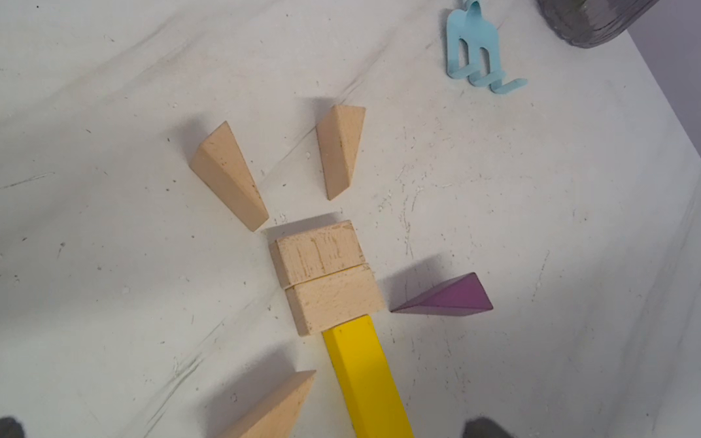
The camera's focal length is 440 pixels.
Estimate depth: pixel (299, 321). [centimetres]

27.9 centimetres

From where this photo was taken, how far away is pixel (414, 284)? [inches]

13.4 inches

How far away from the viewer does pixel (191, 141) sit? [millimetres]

280 millimetres

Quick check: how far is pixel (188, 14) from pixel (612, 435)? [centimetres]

44.0 centimetres

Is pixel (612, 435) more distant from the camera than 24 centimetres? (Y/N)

Y

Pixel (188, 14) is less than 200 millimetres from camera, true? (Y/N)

N

